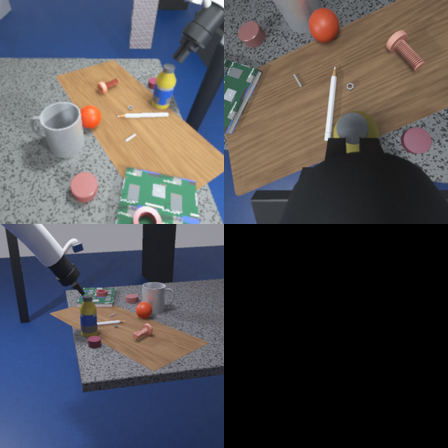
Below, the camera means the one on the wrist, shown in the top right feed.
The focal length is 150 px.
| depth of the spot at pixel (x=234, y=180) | 0.299 m |
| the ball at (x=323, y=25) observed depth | 0.281 m |
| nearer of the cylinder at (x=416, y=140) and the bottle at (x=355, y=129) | the bottle |
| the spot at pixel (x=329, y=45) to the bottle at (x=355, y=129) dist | 0.247 m |
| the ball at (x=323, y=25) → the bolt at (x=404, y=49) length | 0.150 m |
